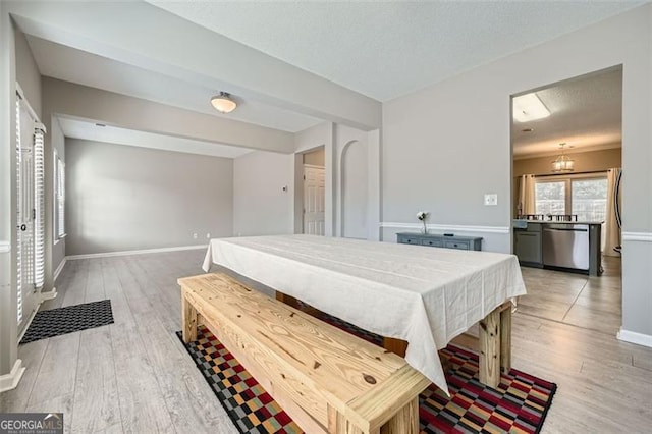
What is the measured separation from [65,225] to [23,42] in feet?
15.4

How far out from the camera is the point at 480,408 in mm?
1481

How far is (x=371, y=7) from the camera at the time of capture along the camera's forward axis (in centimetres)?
221

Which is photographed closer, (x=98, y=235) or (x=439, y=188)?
(x=439, y=188)

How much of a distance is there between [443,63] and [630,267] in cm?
250

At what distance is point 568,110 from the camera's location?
4.30 metres

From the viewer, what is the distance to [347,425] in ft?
2.86

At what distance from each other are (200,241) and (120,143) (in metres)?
2.99

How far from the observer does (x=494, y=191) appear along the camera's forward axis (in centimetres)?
304

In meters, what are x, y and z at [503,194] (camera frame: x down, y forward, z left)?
(-0.24, 2.97, -1.88)

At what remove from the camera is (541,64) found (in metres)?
2.69

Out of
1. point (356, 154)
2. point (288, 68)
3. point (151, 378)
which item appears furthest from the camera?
point (356, 154)

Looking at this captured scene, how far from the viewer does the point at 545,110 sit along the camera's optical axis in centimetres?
423

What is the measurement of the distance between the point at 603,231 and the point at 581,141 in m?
2.37

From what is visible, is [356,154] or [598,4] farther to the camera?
[356,154]

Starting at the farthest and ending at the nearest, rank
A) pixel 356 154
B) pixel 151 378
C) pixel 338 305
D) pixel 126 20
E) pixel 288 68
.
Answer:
pixel 356 154, pixel 288 68, pixel 126 20, pixel 151 378, pixel 338 305

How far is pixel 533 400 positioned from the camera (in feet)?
5.00

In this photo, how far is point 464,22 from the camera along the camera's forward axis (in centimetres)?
237

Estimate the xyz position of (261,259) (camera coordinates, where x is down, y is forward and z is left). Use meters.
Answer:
(0.28, 1.85, 0.43)

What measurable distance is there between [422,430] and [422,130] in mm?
3273

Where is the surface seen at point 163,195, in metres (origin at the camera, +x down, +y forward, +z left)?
(-0.56, 7.12, 4.12)

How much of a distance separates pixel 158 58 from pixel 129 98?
6.88 feet

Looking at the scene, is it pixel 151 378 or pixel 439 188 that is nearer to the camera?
pixel 151 378
